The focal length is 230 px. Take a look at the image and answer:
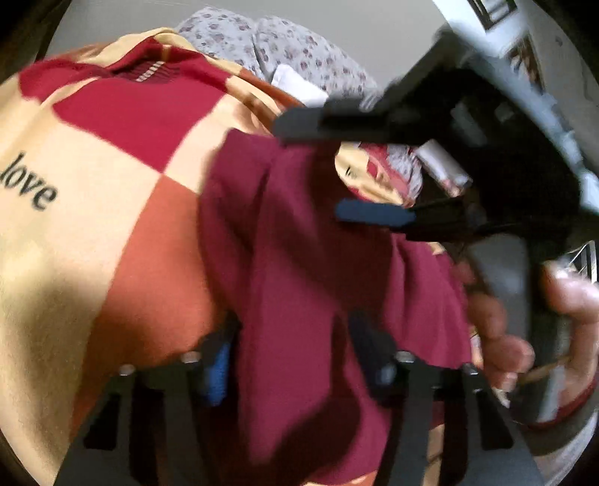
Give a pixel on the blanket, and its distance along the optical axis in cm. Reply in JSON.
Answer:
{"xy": [112, 168], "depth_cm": 9.4}

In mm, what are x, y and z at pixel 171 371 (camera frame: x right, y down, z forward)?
(-44, 42, 63)

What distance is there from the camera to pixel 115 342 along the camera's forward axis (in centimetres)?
6.6

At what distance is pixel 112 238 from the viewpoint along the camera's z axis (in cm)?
8.3

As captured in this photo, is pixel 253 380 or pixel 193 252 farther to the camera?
pixel 193 252

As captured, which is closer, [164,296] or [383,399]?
[383,399]

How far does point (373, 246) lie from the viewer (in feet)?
0.609

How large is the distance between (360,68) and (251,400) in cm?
100.5

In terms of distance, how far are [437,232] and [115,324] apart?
0.607ft

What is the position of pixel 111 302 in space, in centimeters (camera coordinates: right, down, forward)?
(-7.8, 2.1, 7.1)

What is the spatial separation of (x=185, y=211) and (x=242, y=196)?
0.035 meters

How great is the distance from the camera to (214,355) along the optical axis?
7.6 cm

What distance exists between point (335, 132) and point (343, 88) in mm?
852

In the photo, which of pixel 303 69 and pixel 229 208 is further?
pixel 303 69

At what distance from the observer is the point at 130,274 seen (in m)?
0.084

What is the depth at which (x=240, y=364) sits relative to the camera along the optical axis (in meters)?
0.087

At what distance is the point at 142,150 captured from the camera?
111mm

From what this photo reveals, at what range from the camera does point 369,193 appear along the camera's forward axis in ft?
1.509

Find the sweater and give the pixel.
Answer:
(299, 261)
